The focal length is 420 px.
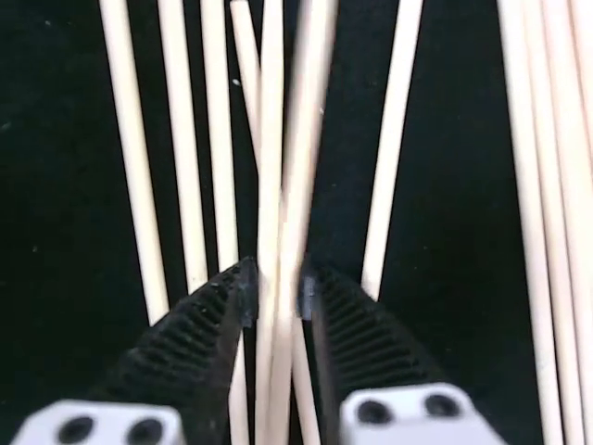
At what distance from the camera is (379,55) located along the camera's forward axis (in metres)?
0.12

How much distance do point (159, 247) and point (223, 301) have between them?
0.03 meters

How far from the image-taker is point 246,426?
0.14 meters

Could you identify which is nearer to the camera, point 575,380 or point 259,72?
point 259,72

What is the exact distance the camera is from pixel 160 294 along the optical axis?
0.13m

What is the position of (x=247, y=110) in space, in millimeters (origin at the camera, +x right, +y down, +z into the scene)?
(-12, -30, 118)

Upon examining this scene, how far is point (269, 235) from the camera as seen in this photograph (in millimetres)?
125

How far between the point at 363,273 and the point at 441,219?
2.9 cm

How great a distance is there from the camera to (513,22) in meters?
0.12

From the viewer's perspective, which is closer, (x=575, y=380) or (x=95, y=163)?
(x=95, y=163)

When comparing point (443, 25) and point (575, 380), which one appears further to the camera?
point (575, 380)

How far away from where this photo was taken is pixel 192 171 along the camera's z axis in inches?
4.68

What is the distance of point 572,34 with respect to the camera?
0.12 m

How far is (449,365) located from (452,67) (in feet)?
0.31

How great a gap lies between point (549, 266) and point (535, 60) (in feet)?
0.21

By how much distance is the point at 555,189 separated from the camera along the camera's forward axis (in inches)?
5.10

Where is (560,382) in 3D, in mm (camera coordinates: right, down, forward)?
(94, 58, 147)

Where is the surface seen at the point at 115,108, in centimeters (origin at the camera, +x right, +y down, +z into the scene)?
(-4.8, -2.9, 11.4)

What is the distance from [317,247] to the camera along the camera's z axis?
12.9 centimetres

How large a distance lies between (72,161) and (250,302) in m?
0.06

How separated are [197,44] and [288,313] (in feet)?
0.27
